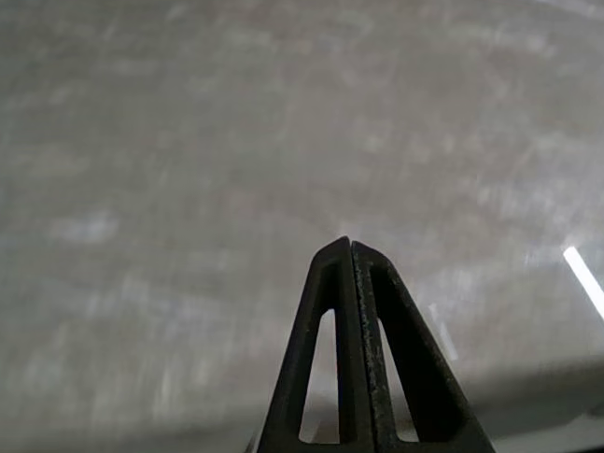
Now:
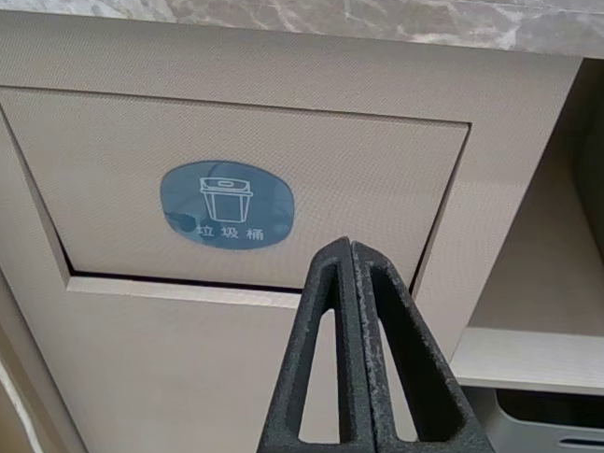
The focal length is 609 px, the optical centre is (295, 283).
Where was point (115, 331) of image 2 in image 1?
out of view
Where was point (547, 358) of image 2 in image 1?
out of view
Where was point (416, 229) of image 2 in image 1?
out of view
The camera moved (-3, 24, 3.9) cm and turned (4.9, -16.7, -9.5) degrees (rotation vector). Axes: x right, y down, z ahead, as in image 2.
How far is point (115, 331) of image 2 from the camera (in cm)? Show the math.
In image 1: out of view, so can't triangulate
Depth by eye ≈ 56.9 cm
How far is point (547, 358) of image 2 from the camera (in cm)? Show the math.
In image 1: out of view, so can't triangulate
Depth by eye ≈ 63.8 cm
